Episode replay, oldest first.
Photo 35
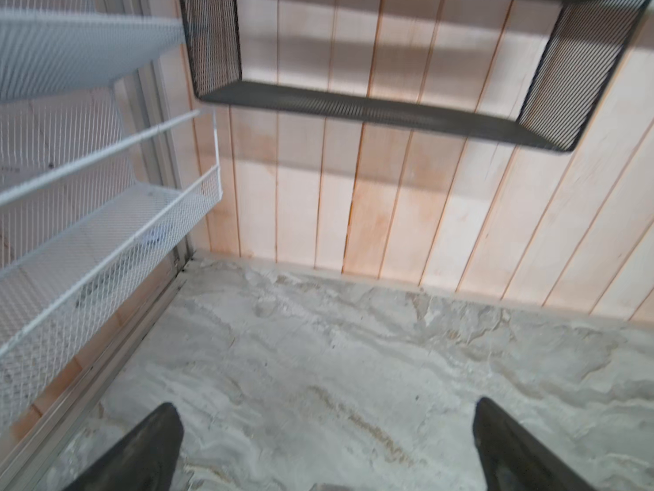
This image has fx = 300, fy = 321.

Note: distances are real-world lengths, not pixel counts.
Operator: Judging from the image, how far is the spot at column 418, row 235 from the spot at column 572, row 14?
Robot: 27.8cm.
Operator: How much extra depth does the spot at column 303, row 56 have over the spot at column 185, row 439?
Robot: 7.6cm.
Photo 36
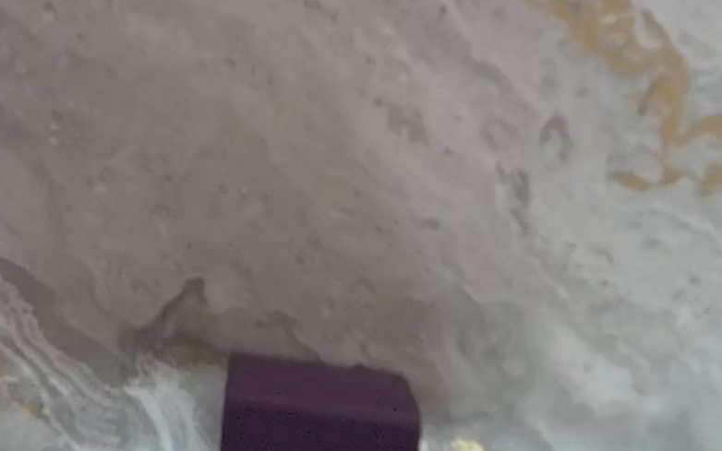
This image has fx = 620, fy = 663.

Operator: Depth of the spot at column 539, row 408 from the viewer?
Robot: 11.5cm.
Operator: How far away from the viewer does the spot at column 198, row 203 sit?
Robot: 9.9cm.
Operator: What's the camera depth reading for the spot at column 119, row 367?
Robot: 10.4cm.
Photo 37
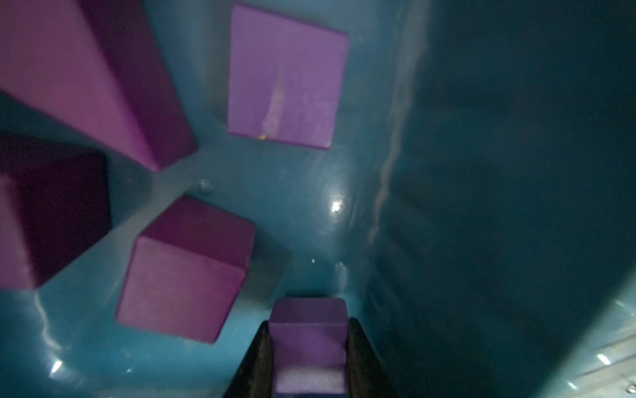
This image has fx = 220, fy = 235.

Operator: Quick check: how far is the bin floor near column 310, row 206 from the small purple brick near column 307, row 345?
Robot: 4.7cm.
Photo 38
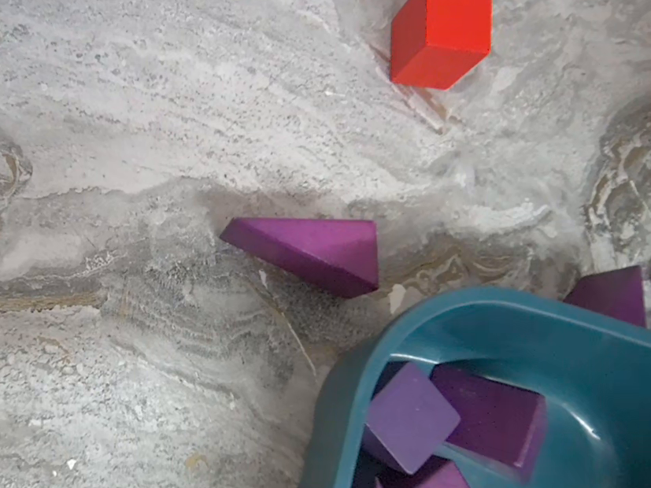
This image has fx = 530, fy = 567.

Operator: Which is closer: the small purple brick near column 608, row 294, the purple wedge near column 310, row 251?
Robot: The purple wedge.
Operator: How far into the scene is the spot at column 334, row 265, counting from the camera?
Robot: 21.5cm.
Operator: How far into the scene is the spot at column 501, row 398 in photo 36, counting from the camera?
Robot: 11.4cm.
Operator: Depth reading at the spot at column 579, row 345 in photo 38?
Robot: 21.9cm.
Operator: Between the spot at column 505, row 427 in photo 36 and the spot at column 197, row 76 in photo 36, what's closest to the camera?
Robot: The spot at column 197, row 76 in photo 36.
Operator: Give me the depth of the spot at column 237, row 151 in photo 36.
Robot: 9.8cm.
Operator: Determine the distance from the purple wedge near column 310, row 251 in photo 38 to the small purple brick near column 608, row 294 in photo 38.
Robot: 13.2cm.
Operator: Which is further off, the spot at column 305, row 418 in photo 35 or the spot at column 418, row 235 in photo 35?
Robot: The spot at column 418, row 235 in photo 35.
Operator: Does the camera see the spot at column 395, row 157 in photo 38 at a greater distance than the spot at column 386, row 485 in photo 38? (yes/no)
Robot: Yes.
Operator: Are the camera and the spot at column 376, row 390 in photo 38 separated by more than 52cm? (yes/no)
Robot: No.
